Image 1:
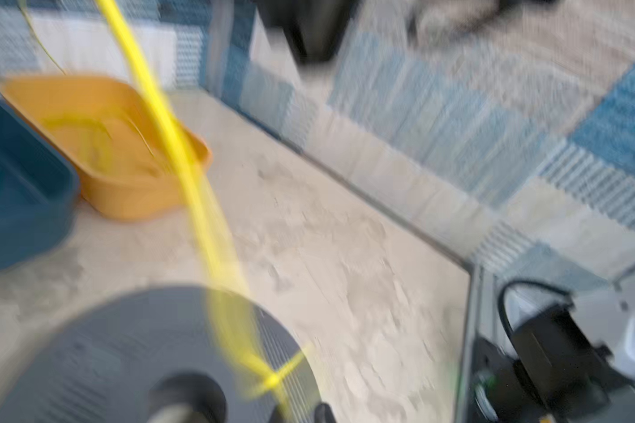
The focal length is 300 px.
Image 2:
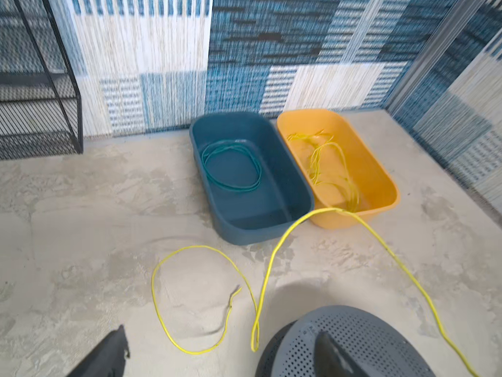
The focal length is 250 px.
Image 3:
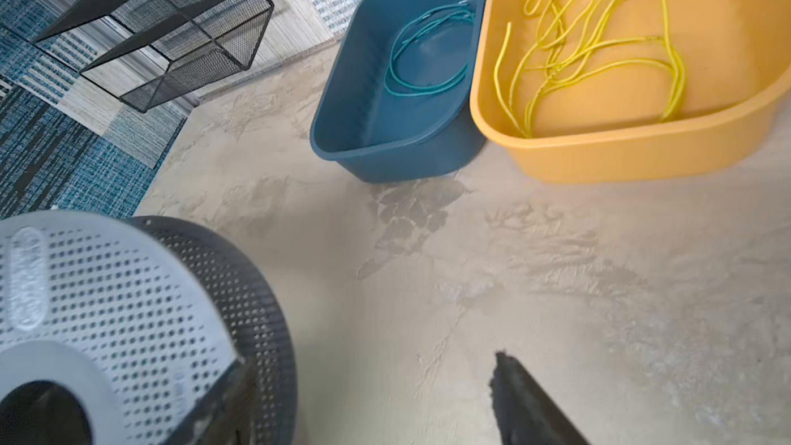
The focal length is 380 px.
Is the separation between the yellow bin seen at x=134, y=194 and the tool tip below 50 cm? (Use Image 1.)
yes
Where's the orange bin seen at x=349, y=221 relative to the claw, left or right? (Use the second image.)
The lateral correction needed for the orange bin seen at x=349, y=221 is to the right.
